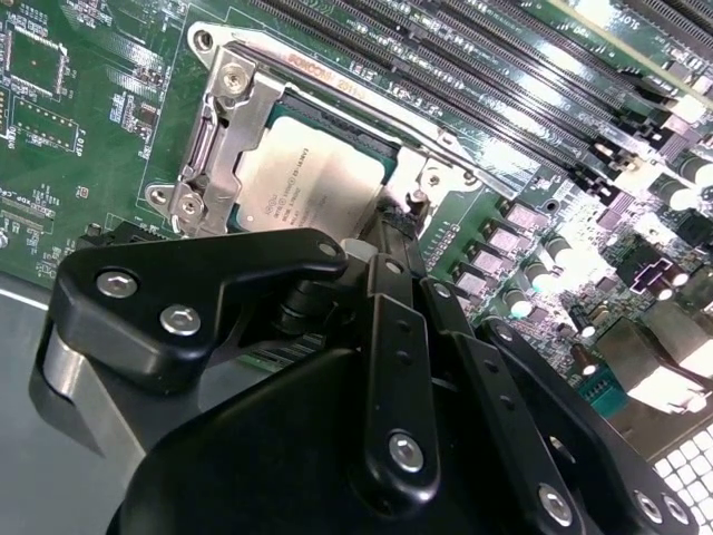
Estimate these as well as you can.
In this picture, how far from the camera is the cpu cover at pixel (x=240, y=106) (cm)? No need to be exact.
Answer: That's 13cm.
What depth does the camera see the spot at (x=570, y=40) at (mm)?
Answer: It's roughly 125mm from the lens.
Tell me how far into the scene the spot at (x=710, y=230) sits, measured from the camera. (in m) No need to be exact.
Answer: It's about 0.15m away.
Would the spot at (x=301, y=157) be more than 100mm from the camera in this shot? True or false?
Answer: True
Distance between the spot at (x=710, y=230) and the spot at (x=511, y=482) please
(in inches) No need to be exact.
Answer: I'd say 5in.
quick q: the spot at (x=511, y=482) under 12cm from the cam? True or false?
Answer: True
